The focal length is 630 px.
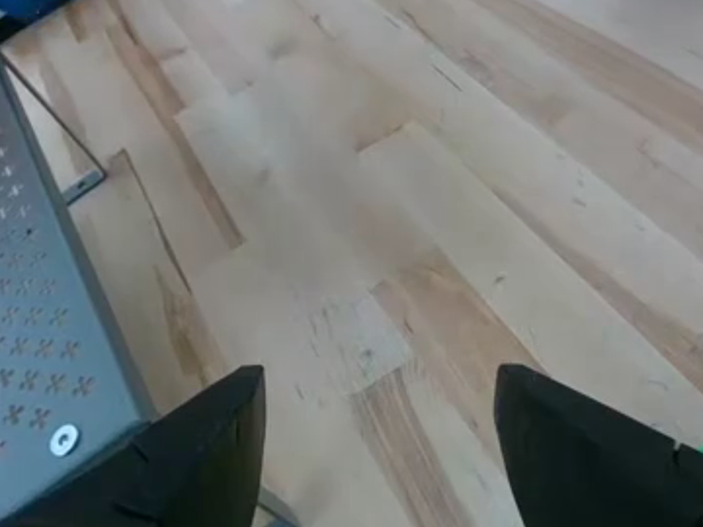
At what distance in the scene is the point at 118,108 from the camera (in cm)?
50.8

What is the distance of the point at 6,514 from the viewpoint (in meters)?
0.166

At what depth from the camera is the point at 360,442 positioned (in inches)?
11.56

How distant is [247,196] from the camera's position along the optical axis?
407mm

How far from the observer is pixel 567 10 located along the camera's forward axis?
1.372 ft

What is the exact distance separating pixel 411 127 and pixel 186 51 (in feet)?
0.767

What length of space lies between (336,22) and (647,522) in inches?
18.56

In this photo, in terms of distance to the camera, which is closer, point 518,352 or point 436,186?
point 518,352

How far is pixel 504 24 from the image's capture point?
1.407 feet

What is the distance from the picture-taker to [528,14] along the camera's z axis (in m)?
0.427

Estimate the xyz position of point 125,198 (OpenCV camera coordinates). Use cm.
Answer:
(-16.0, -4.6, 44.4)

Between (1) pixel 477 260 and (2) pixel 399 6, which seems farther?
(2) pixel 399 6

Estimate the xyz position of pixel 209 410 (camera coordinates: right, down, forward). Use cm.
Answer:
(-1.9, 2.0, 8.3)

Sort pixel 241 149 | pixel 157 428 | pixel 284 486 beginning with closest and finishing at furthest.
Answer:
pixel 157 428
pixel 284 486
pixel 241 149

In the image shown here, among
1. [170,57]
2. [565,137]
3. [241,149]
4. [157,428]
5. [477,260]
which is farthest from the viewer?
[170,57]

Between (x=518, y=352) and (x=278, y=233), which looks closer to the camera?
(x=518, y=352)

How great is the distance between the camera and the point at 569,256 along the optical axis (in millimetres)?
318

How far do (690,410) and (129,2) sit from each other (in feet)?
1.905

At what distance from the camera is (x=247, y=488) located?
0.089 meters

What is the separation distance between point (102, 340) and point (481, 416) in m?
0.170

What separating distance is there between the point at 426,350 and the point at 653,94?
196mm

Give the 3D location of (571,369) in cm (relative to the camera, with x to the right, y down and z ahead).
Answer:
(9.8, 4.8, 28.6)

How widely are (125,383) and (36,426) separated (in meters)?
0.030
